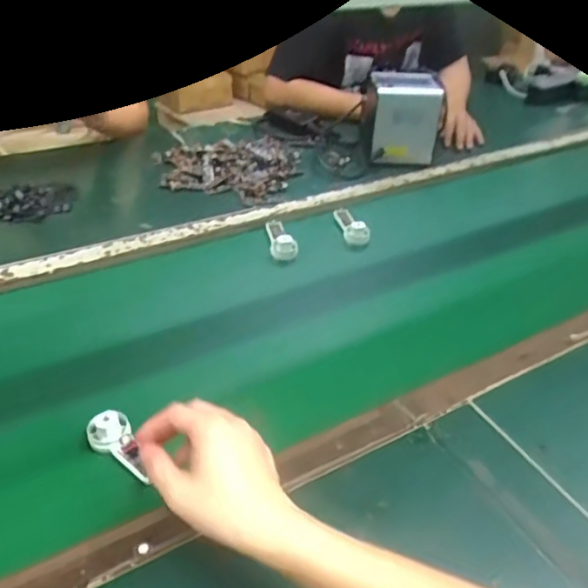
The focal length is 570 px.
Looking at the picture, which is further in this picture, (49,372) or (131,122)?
(131,122)

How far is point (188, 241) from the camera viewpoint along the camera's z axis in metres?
0.846

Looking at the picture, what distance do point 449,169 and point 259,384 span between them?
0.568 metres

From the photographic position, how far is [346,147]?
1104 mm

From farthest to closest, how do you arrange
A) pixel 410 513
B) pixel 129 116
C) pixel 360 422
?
pixel 129 116 > pixel 360 422 > pixel 410 513

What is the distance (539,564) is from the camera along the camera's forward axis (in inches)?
19.06

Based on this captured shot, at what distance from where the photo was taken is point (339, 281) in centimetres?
73.1

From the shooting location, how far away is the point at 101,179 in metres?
1.076

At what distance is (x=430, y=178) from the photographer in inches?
41.36

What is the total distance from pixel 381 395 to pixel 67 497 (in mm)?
425

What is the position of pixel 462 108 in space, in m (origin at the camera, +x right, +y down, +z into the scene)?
(0.349, -0.386, 1.174)

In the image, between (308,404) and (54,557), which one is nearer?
(54,557)

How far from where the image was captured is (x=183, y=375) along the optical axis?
0.770m

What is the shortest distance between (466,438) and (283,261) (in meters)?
0.370

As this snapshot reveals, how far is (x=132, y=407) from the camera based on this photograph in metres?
0.752

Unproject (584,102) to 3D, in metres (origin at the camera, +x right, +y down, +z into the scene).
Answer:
(0.682, -0.451, 1.331)

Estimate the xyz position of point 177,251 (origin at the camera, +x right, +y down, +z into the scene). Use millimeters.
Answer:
(-170, -61, 820)

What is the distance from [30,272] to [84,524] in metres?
0.399

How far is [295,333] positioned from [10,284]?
37.9cm

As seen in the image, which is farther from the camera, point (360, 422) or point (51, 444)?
point (360, 422)

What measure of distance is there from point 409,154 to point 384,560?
811mm

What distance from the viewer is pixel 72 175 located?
1057 mm

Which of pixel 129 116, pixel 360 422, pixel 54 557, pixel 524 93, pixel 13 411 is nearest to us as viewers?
pixel 54 557
